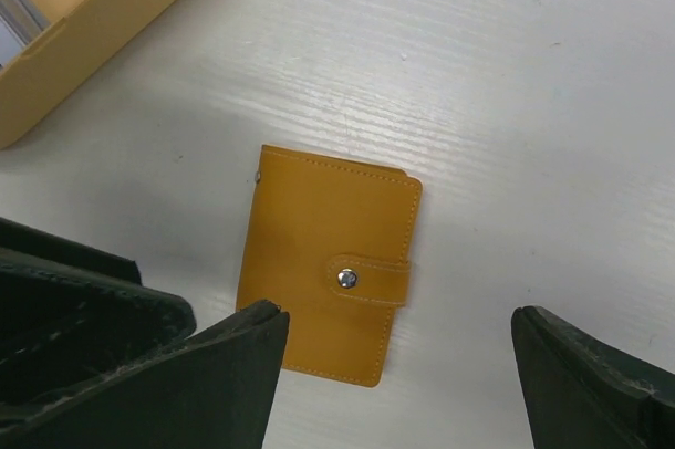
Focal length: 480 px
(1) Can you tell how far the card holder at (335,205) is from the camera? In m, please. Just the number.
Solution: 0.224
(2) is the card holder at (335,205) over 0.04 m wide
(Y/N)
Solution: Y
